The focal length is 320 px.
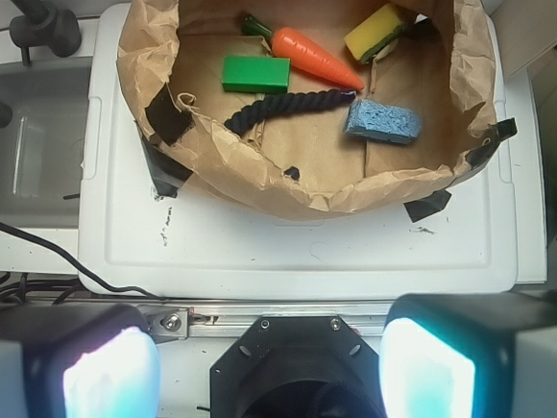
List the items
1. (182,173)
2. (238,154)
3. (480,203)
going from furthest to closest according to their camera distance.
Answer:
1. (480,203)
2. (182,173)
3. (238,154)

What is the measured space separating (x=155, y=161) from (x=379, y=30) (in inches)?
8.67

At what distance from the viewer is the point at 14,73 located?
315 millimetres

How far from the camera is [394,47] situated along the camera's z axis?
0.283 meters

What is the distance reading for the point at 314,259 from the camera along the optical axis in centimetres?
28.4

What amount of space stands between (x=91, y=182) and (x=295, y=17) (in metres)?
0.248

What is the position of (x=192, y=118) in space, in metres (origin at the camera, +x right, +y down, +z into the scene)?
(-0.046, -0.049, 0.167)

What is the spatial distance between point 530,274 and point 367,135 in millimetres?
202

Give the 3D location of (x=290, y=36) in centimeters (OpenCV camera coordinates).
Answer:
(1.1, -15.6, 28.3)

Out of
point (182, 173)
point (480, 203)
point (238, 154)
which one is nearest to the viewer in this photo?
point (238, 154)

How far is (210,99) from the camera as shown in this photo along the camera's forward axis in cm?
29.5

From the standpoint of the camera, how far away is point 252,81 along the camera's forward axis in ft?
0.927

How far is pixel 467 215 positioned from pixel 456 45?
6.08 inches

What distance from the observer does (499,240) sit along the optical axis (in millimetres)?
292

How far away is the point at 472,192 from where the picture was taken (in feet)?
0.971

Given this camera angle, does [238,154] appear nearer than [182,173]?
Yes

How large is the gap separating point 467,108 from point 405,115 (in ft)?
0.247

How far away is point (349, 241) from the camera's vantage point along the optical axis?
287 mm

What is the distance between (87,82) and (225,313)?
0.292m

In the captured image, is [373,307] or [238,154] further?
[373,307]

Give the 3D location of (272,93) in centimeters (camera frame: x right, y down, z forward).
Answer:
(-0.5, -10.7, 29.3)

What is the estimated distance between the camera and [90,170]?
28.5cm

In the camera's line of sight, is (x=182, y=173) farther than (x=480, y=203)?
No
